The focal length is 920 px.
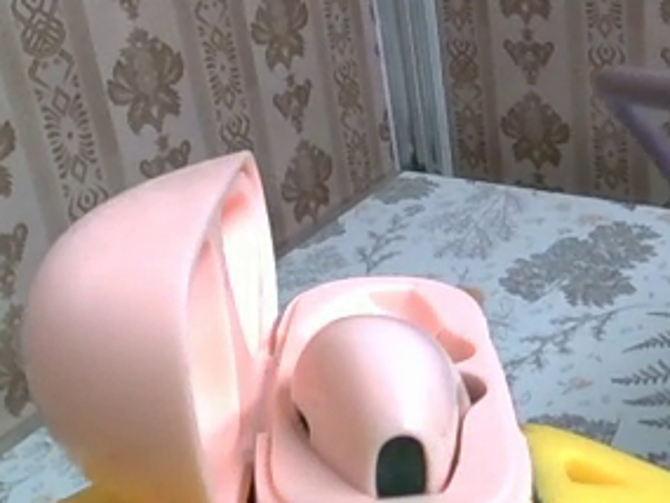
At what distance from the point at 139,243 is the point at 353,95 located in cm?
75.7

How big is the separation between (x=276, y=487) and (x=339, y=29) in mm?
744

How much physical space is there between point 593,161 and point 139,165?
1.284 feet

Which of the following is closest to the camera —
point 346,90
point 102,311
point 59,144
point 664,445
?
point 102,311

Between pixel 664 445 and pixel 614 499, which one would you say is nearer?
pixel 614 499

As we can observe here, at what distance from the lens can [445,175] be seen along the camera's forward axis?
34.65 inches

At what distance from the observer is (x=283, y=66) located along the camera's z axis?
0.730 meters

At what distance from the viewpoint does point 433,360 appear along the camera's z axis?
6.8cm

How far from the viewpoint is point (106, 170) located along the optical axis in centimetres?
61.5

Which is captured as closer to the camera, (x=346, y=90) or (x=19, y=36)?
(x=19, y=36)

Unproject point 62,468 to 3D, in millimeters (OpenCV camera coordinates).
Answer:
(-150, 118, 527)

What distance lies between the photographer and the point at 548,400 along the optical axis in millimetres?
509

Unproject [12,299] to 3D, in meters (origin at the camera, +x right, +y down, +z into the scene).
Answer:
(-0.197, 0.028, 0.577)

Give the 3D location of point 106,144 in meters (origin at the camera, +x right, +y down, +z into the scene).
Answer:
(-0.151, -0.072, 0.611)

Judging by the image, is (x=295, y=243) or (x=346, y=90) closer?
(x=295, y=243)

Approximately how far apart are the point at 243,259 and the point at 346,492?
0.030 meters

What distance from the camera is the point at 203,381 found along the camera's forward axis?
0.064 metres

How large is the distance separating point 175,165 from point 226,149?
5.2 centimetres

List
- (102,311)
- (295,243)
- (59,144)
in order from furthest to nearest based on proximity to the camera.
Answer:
(295,243)
(59,144)
(102,311)

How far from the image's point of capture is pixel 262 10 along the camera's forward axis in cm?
69.8

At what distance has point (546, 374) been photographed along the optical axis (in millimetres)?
531

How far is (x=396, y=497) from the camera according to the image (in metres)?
0.063
